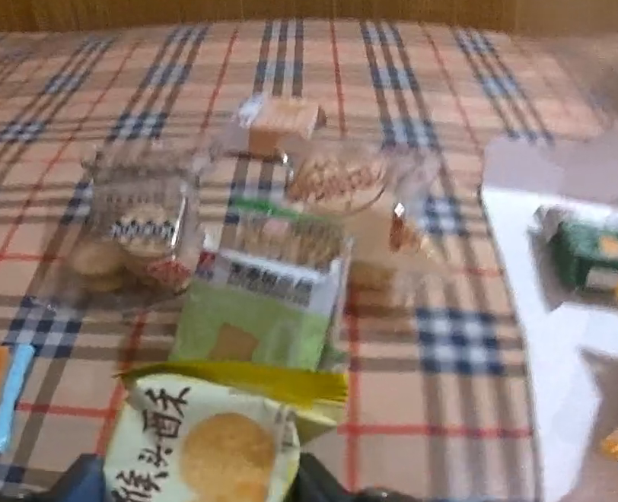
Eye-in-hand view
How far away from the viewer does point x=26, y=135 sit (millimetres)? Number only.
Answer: 396
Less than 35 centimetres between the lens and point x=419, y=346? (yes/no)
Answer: yes
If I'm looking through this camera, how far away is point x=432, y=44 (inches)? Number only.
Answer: 21.4
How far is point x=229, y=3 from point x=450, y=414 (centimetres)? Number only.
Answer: 70.8
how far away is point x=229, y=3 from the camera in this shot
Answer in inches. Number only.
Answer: 30.1
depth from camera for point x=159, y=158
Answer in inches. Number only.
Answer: 11.7
